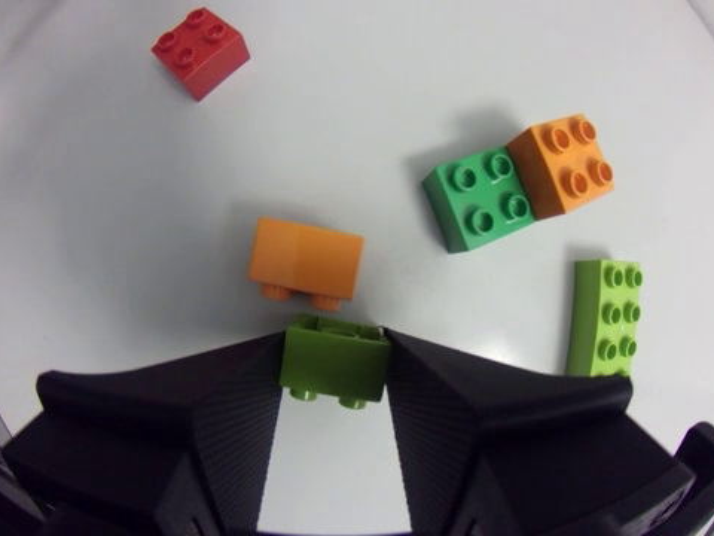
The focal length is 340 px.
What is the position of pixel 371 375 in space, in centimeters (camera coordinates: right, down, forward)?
(0.5, 3.3, 10.0)

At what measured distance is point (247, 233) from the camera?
125 millimetres

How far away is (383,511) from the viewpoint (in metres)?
0.128

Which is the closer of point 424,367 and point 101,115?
point 424,367

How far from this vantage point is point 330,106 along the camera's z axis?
0.128 m

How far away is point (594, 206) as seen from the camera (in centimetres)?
13.7

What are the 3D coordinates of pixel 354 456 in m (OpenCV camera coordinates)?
(0.000, 0.080, 0.127)

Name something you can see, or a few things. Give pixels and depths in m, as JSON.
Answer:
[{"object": "orange brick", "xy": [308, 256], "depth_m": 0.096}, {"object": "dark green brick", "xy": [478, 200], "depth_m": 0.113}, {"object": "small lime green brick", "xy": [333, 359], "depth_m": 0.099}, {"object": "long lime brick", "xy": [604, 316], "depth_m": 0.117}]

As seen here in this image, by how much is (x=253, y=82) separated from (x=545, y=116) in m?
0.138

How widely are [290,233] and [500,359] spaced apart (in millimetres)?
101

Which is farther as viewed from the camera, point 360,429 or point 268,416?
point 360,429

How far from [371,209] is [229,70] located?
88 millimetres

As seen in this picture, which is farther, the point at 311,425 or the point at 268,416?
the point at 311,425

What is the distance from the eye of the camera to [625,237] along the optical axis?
139 millimetres

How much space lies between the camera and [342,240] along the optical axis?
9.7cm

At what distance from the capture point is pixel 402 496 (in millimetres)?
129

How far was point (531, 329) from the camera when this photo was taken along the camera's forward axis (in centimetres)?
13.4

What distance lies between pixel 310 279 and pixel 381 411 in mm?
68
